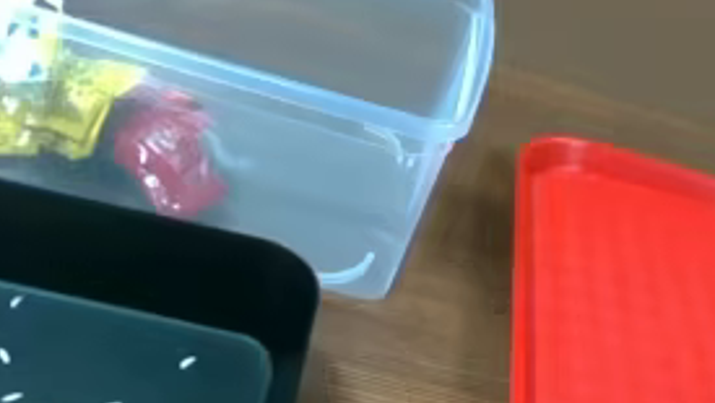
(1) Estimate the distance between the camera and pixel (419, 139).
Solution: 306 mm.
(2) Please report the distance between the lens and pixel (682, 172).
Solution: 504 mm.
(3) If I'm looking through this camera, how far away is pixel (310, 170)?
Solution: 329 mm.
(4) How far back from the lens is pixel (107, 289)?
Solution: 336 mm.
